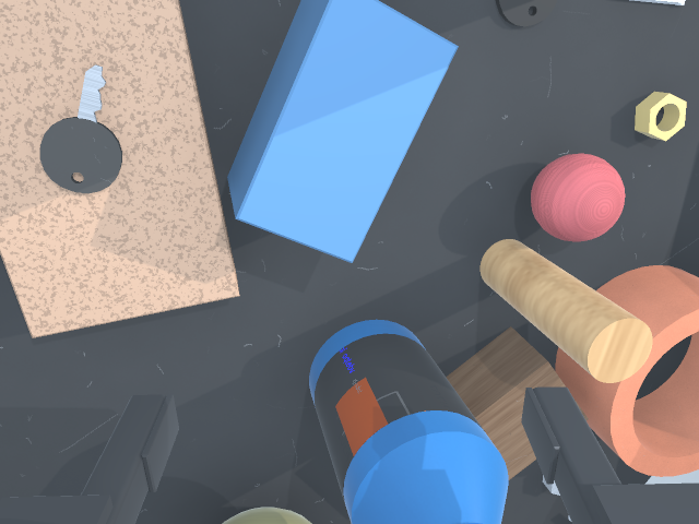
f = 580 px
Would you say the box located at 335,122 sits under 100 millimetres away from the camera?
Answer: no
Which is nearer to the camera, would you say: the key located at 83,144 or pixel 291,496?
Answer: the key located at 83,144
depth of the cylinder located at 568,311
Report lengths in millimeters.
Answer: 224 millimetres
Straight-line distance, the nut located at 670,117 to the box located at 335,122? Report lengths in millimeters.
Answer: 186 millimetres
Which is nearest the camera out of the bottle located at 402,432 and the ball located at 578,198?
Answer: the bottle
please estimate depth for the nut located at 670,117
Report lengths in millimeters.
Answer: 279 millimetres
